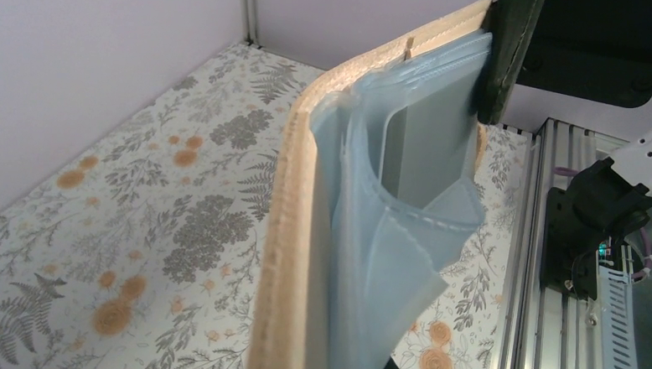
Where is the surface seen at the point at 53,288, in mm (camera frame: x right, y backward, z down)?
(-355, -460, 136)

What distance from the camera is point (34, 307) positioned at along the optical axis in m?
0.442

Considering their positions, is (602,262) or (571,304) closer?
(571,304)

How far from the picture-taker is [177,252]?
50.6cm

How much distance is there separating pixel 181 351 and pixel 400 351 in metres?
0.262

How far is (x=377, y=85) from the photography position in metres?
0.077

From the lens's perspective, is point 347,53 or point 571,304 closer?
point 571,304

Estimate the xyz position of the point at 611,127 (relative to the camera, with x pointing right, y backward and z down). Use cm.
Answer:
(56.8, -72.5, -11.4)

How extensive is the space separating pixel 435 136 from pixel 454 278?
46.1 centimetres

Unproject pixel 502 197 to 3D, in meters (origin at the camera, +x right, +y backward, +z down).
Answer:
(0.299, -0.618, 0.022)

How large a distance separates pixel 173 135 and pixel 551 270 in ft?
2.143

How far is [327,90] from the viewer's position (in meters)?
0.070

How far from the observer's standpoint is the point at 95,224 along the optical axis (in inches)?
20.69

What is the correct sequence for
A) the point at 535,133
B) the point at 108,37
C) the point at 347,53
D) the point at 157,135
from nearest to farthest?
the point at 108,37, the point at 157,135, the point at 535,133, the point at 347,53

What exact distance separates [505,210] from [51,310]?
26.30 inches

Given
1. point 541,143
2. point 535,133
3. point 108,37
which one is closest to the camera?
point 108,37

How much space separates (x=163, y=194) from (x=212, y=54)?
0.420m

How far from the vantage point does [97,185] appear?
22.56 inches

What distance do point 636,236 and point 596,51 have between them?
58.5 cm

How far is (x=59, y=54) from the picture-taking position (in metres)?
0.524

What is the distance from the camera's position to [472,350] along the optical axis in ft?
1.470

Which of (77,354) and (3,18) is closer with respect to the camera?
(77,354)

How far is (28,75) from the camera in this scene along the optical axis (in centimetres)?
49.6
